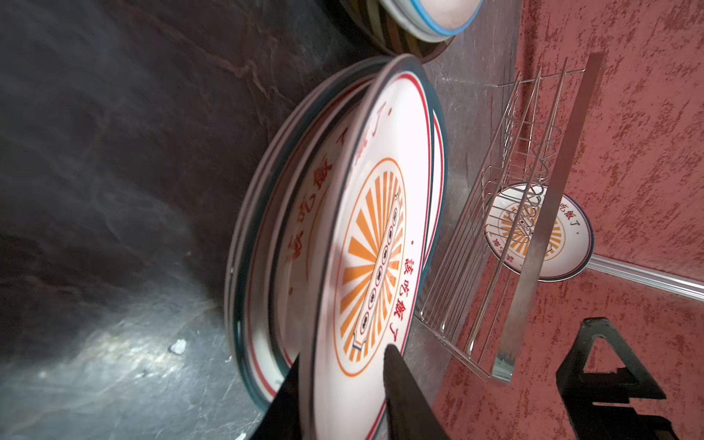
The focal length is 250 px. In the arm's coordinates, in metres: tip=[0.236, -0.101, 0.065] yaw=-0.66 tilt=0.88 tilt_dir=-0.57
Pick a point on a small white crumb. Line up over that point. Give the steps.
Small white crumb: pixel (177, 349)
Spot straight below the gripper: (259, 294)
Offset right in the picture ≈ -0.038 m
Offset up in the picture ≈ -0.003 m
Picture right, in the arm's axes = (cos(yaw), sin(yaw)) = (cos(-0.66), sin(-0.66)) = (0.790, -0.613)
Picture up, in the arm's axes = (-sin(yaw), cos(yaw)) = (0.613, 0.790)
Move = offset right × picture right + offset up × picture up = -0.038 × (0.790, -0.613) + (-0.003) × (0.613, 0.790) = (-0.032, 0.021) m
Target = tip + move = (0.236, -0.101) + (-0.032, 0.021) = (0.204, -0.080) m
Length of the move = √((-0.032)² + 0.021²) = 0.038 m
Lined up before moving (within 0.02 m)? 0.038 ≥ 0.02, so no
